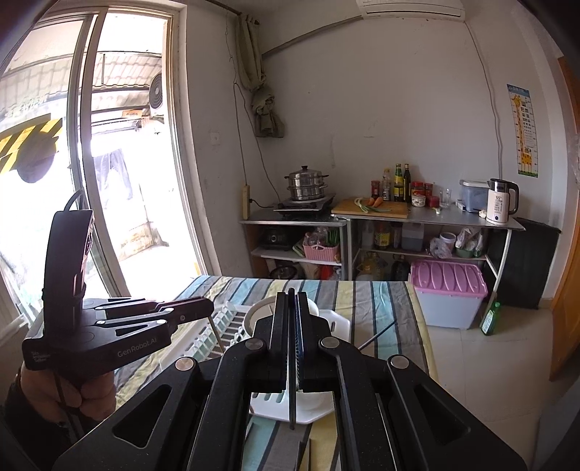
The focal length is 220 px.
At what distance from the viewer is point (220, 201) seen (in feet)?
4.458

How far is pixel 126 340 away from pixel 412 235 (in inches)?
61.12

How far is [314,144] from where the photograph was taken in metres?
1.574

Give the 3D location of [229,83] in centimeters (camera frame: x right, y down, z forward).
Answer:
(-41.0, -111.8, 122.8)

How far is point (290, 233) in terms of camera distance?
1.578 metres

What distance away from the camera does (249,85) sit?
4.452ft

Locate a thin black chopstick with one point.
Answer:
(293,402)

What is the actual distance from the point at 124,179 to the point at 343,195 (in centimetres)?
248.4

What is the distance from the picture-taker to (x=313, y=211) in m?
1.301

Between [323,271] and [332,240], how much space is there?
0.408 metres

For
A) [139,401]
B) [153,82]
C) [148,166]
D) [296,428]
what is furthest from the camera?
[148,166]

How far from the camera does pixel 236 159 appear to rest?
4.675ft

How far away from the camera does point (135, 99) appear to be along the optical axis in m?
1.965

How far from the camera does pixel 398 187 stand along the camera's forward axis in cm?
135.1

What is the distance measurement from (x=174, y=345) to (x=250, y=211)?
124.2 centimetres

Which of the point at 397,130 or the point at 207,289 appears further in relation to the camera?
the point at 397,130

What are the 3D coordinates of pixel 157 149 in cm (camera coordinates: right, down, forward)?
(-173.6, -123.8, 240.6)

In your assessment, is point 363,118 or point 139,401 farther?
point 363,118
